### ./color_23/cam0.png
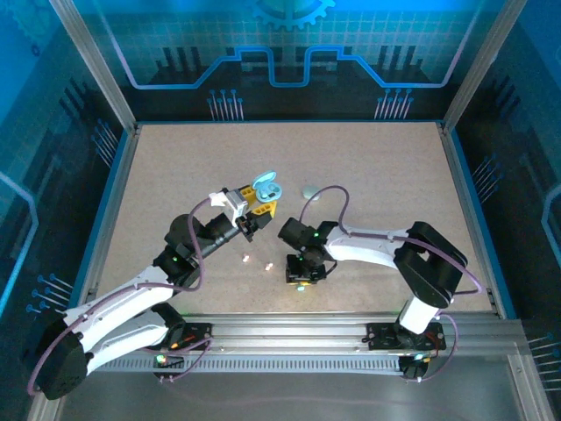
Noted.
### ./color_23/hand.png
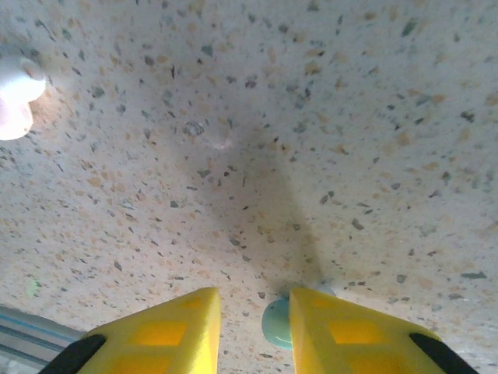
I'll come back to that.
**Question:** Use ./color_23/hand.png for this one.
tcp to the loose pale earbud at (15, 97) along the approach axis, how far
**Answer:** 18mm ahead.

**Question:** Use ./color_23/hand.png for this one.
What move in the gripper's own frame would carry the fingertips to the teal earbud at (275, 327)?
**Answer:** Looks like 7mm right, 13mm down and 2mm forward.

